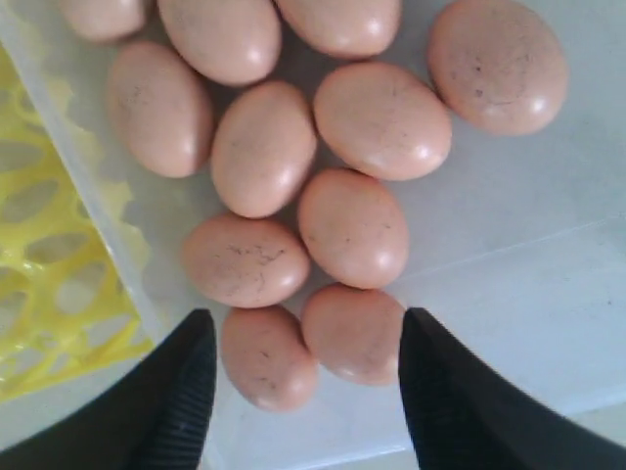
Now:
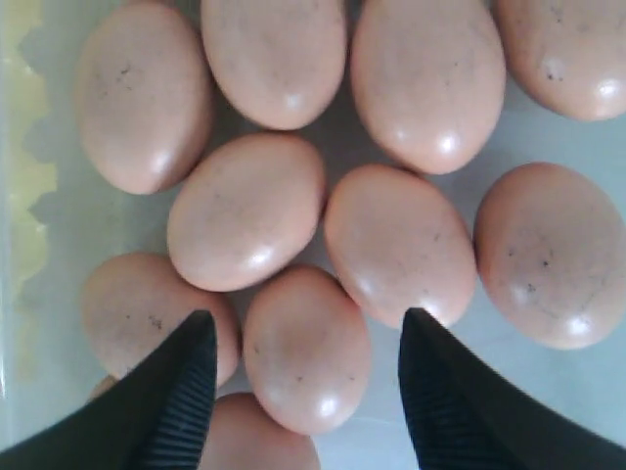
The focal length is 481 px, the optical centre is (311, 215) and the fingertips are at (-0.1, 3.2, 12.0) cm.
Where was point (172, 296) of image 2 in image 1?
[240, 231]
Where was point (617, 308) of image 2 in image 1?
[555, 72]
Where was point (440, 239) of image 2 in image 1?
[398, 93]
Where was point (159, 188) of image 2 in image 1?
[197, 165]
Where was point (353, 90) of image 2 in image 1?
[289, 23]
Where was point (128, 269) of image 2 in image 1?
[205, 229]
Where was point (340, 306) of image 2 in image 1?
[359, 183]
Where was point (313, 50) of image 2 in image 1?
[248, 11]
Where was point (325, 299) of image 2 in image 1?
[344, 183]
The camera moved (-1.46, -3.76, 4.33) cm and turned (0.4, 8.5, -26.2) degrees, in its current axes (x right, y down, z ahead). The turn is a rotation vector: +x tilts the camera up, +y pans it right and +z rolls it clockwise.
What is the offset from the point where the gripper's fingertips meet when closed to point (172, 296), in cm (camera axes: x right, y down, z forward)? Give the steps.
In image 1: (240, 231)
Lens distortion: small
Without the rotation = (240, 231) rotated by (-0.4, -8.5, 26.2) degrees = (167, 184)
Parallax in y = 184 - 296 = -112 px
Pixels from centre = 184 - 215 = -31 px
Depth = (focal length * move down - pixels from centre * move ahead) / parallax = (481 * (-3.76) - (-31) * 4.33) / (-112) = (-1808.56 - (-134.23)) / (-112) = -1674.33 / (-112) = 14.9 cm
Right of the camera = (x - centre x) * depth / focal length = (172 - 311) * 14.9 / 481 = -4.3 cm
Down from the camera = (y - centre y) * depth / focal length = (296 - 215) * 14.9 / 481 = 2.5 cm
From the fingertips = (right, down, depth) - fingertips = (-4.3, 2.5, 14.9) - (-0.1, 3.2, 12.0) = (-4.2, -0.7, 2.9) cm
Is that point where the fingertips would close? no
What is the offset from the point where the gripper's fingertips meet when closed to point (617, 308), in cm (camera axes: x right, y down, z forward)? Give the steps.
In image 1: (555, 72)
Lens distortion: small
Without the rotation = (555, 72) rotated by (-0.4, -8.5, 26.2) degrees = (507, 184)
Parallax in y = 184 - 308 = -124 px
Pixels from centre = 184 - 215 = -31 px
Depth = (focal length * move down - pixels from centre * move ahead) / parallax = (481 * (-3.76) - (-31) * 4.33) / (-124) = (-1808.56 - (-134.23)) / (-124) = -1674.33 / (-124) = 13.5 cm
Right of the camera = (x - centre x) * depth / focal length = (617 - 311) * 13.5 / 481 = 8.6 cm
Down from the camera = (y - centre y) * depth / focal length = (308 - 215) * 13.5 / 481 = 2.6 cm
From the fingertips = (right, down, depth) - fingertips = (8.6, 2.6, 13.5) - (-0.1, 3.2, 12.0) = (8.7, -0.6, 1.5) cm
Is that point where the fingertips would close? no
